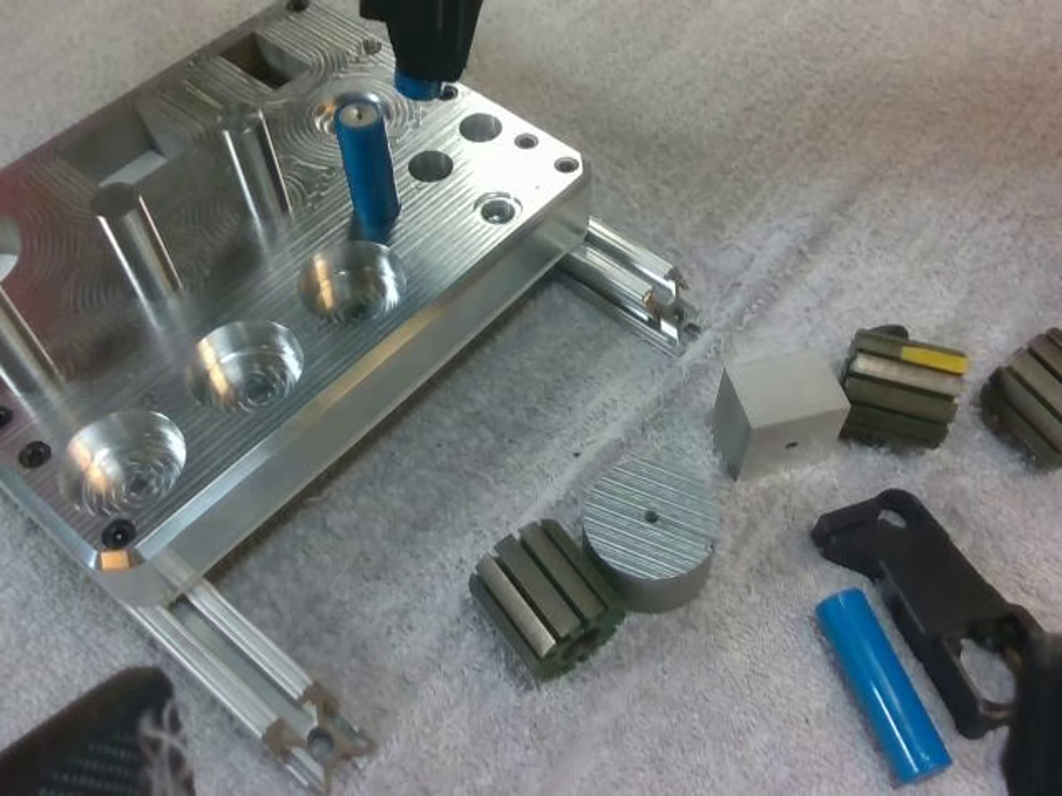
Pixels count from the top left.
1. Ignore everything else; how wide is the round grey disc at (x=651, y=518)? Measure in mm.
44 mm
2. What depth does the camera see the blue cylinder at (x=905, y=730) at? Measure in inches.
Estimated at 12.8 in.
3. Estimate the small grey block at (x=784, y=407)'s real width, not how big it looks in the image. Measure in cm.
That'd be about 5.1 cm.
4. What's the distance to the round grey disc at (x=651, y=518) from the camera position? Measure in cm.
It's roughly 34.9 cm from the lens.
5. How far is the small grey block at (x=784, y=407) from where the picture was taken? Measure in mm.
The camera is 365 mm from the small grey block at (x=784, y=407).
